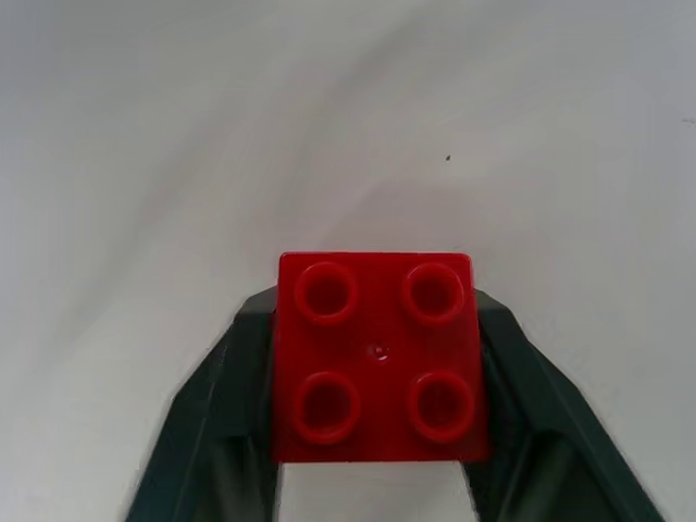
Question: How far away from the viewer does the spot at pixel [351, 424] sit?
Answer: The camera is 6.4 cm from the spot at pixel [351, 424].

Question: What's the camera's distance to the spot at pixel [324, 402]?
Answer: Close to 6.7 cm.

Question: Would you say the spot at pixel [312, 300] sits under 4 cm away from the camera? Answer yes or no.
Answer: no

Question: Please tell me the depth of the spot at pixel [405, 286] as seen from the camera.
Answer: 6.9 cm, roughly.

